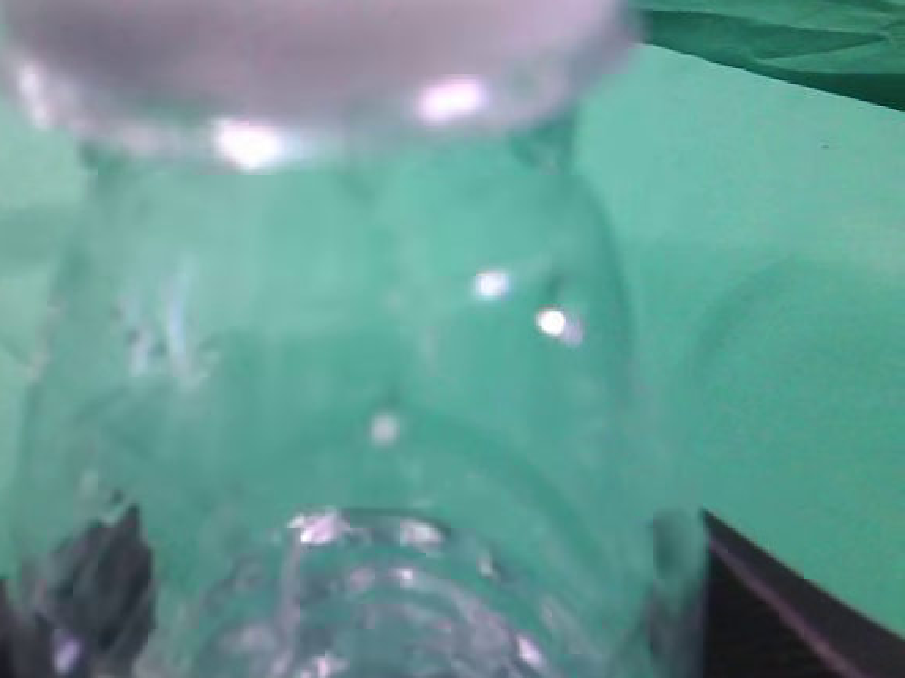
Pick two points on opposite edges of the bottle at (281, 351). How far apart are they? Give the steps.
Actual span ≈ 20.1 cm
Endpoints: (40, 351), (636, 351)
Span in the image = 636 − 40 = 596 px
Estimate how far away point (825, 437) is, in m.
0.224
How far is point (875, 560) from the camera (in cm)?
19.4
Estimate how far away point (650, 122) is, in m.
0.377
